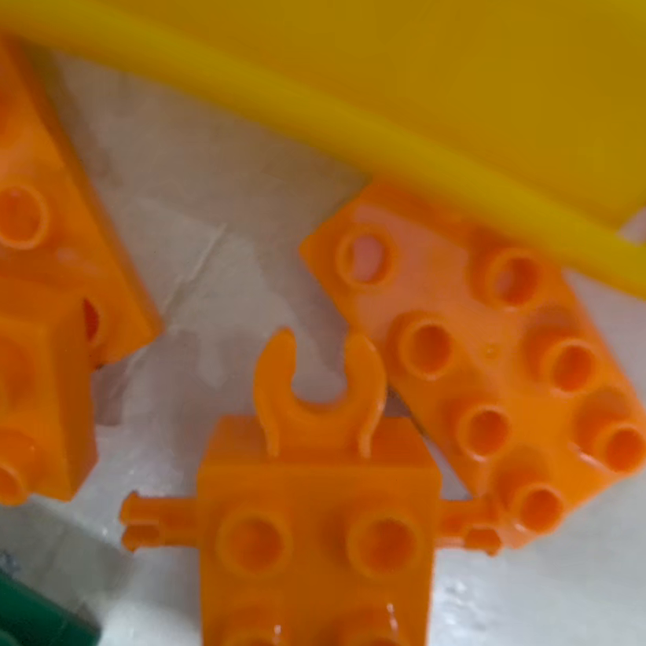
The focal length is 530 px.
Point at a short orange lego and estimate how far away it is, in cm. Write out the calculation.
Position in the image: (515, 390)
Edges: (403, 398), (567, 283)
Span in pixels = sqrt((567 - 403)^2 + (398 - 283)^2) = 200 px
Actual span ≈ 3.2 cm
Depth = focal length * actual span / span in pixels = 530 * 3.2 / 200 = 8.5 cm
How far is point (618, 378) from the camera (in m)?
0.09
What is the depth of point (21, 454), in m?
0.08
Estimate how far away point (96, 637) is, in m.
0.11
